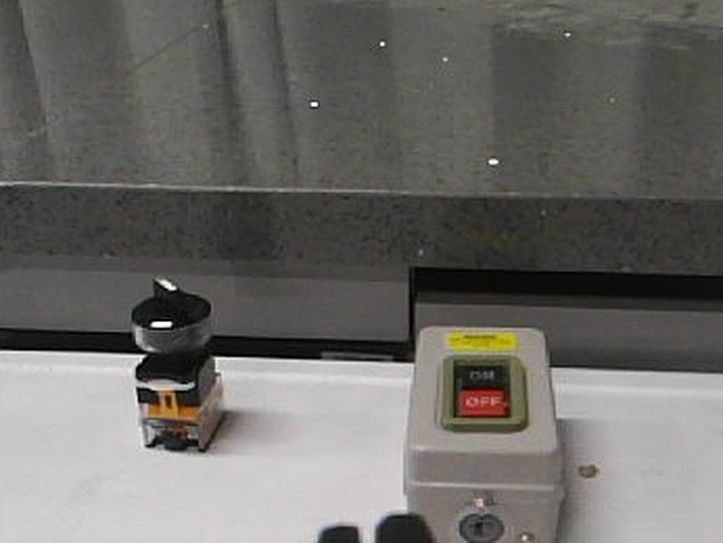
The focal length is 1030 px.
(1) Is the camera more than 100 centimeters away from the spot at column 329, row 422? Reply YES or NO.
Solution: NO
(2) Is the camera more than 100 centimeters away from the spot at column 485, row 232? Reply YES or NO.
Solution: NO
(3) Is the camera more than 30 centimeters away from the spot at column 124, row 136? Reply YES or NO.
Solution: YES
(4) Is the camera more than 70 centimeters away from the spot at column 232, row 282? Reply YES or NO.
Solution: NO
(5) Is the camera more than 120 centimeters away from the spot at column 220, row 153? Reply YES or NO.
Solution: NO
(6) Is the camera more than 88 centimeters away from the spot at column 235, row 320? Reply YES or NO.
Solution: NO
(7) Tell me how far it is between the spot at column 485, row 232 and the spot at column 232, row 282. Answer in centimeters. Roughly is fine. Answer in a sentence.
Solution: The distance separating the spot at column 485, row 232 and the spot at column 232, row 282 is roughly 14 centimeters.
